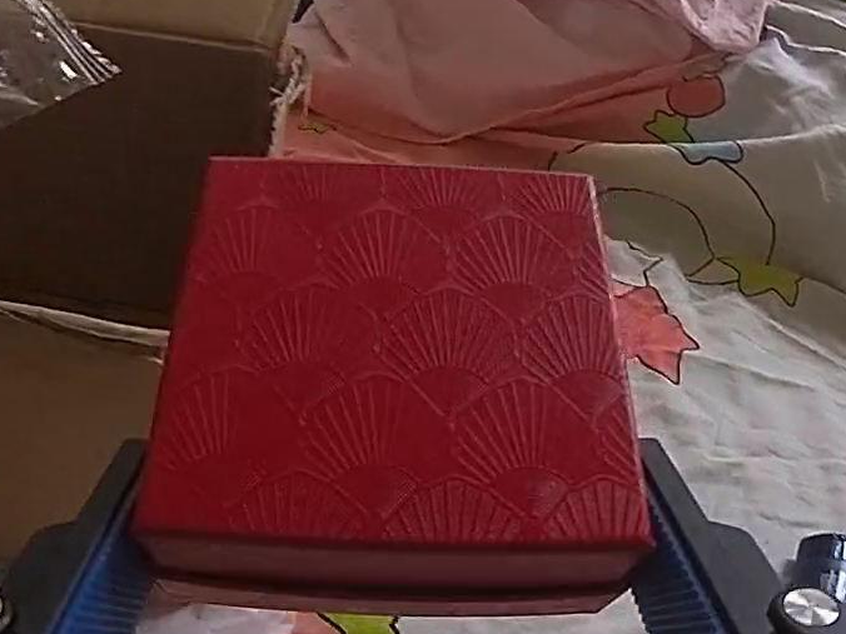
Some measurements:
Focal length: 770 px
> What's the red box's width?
approx. 0.065 m
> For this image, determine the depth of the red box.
approx. 0.100 m
